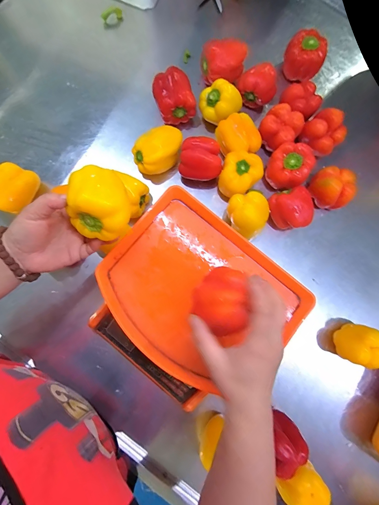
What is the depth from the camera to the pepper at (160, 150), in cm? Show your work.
Edges: (131, 150), (180, 150)
Actual size across the view: about 9.6 cm
Size in the image = 180 - 131 = 49 px
Focal length: about 250 px
Depth = focal length * actual size / size in the image = 250 * 9.6 / 49 = 49.0 cm
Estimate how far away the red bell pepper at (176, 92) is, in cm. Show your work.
Edges: (166, 68), (185, 123)
Actual size across the view: about 11.8 cm
Size in the image = sqrt((185 - 166)^2 + (123 - 68)^2) = 58 px
Depth = focal length * actual size / size in the image = 250 * 11.8 / 58 = 50.9 cm
